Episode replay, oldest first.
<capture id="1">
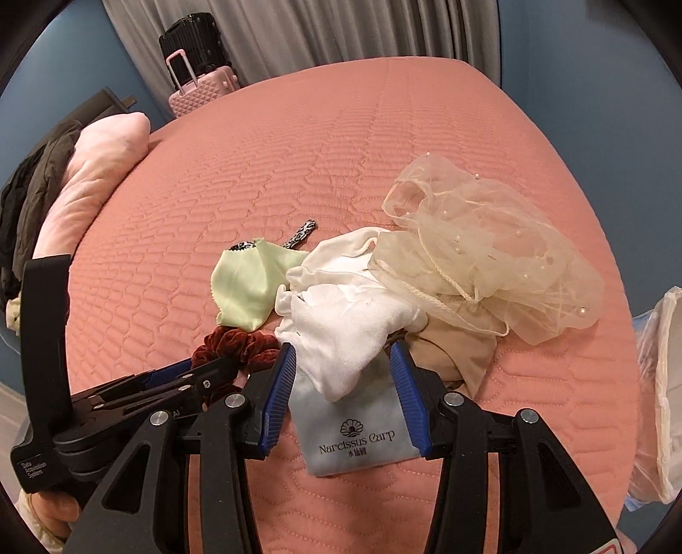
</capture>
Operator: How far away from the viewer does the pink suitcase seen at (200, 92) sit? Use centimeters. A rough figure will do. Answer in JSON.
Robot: {"answer_cm": 104}
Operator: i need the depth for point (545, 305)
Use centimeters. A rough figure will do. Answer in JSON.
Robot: {"answer_cm": 14}
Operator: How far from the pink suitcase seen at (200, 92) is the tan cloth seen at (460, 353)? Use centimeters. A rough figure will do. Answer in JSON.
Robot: {"answer_cm": 171}
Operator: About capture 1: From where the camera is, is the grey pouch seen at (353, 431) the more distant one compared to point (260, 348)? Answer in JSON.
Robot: {"answer": false}
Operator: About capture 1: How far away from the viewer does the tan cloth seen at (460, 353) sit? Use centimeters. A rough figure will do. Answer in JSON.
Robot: {"answer_cm": 14}
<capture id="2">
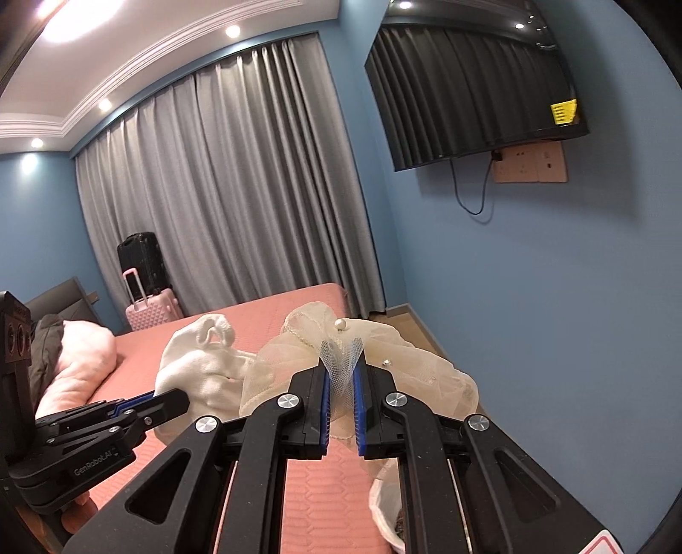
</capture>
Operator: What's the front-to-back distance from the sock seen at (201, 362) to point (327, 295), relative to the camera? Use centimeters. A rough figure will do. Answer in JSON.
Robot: {"answer_cm": 110}
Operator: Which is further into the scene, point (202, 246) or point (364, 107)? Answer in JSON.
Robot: {"answer": "point (202, 246)"}
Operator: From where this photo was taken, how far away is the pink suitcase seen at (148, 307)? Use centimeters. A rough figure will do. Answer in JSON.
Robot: {"answer_cm": 152}
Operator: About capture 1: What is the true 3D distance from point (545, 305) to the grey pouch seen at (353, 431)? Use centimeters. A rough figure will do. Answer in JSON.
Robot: {"answer_cm": 15}
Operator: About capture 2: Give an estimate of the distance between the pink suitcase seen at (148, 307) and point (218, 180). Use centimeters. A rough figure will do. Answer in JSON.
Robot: {"answer_cm": 102}
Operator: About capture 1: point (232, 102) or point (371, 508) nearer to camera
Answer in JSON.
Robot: {"answer": "point (371, 508)"}
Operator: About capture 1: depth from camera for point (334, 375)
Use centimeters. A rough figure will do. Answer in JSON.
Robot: {"answer_cm": 14}
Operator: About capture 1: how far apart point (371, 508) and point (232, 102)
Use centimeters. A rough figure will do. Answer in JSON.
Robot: {"answer_cm": 112}
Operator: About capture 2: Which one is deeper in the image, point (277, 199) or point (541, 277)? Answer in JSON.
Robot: {"answer": "point (277, 199)"}
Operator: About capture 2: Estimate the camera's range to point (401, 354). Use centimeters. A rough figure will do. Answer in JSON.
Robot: {"answer_cm": 14}
